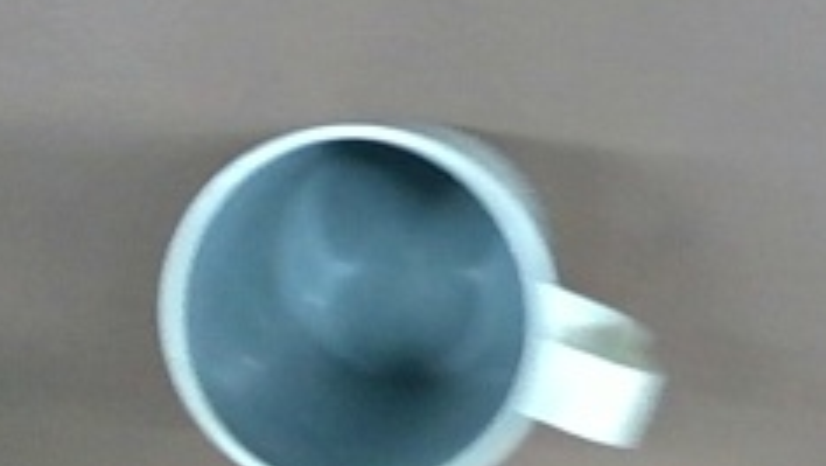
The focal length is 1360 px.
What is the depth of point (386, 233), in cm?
37.6
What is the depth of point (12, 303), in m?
0.385
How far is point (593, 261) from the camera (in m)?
0.385
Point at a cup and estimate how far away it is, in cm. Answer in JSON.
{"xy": [369, 317], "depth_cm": 37.7}
